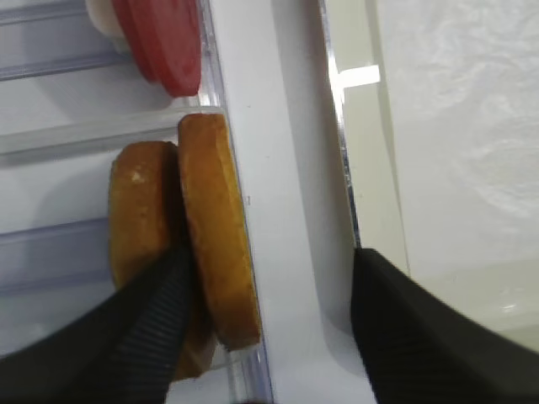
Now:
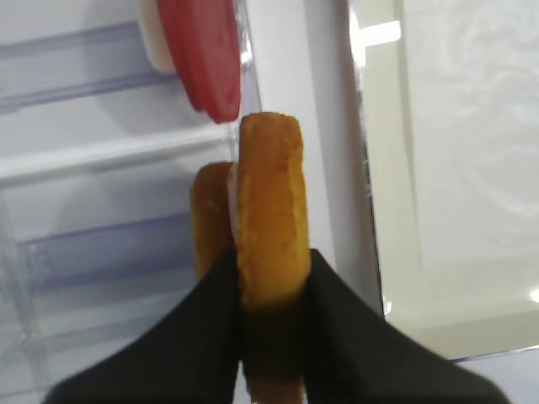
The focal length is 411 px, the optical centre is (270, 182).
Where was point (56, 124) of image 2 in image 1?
out of view
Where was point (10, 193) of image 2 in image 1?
out of view
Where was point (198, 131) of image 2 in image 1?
[154, 121]
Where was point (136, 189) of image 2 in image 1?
[80, 187]
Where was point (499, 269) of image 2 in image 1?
[489, 278]
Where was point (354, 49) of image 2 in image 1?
[326, 33]
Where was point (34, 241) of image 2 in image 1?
out of view
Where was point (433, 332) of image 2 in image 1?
hidden
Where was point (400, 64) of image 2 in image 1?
[375, 50]
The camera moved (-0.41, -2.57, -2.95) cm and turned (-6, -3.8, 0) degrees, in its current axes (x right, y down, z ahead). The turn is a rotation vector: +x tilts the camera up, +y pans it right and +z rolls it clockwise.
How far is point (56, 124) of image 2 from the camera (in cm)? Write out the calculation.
Match in image 1: out of view, so can't triangulate
Estimated depth: about 25.2 cm
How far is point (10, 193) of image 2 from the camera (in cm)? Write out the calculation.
Match in image 1: out of view, so can't triangulate
Estimated depth: about 26.1 cm
